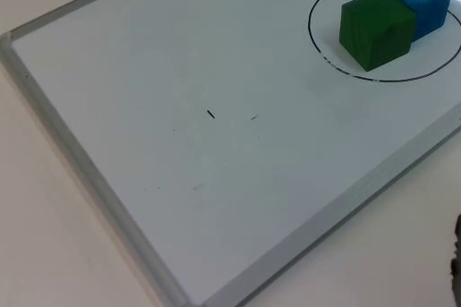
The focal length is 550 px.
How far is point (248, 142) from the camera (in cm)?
47.9
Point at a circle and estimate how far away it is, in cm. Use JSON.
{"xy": [347, 72], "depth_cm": 52.8}
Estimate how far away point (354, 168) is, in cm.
45.7
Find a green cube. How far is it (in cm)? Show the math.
Location: (377, 22)
Opposite edges: (342, 44), (412, 11)
Apparent size = sqrt((412 - 342)^2 + (44 - 11)^2) = 77 px
Actual size ≈ 7.3 cm
Distance from the camera = focal length * actual size / apparent size = 550 * 7.3 / 77 = 52.1 cm
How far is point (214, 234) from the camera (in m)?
0.424
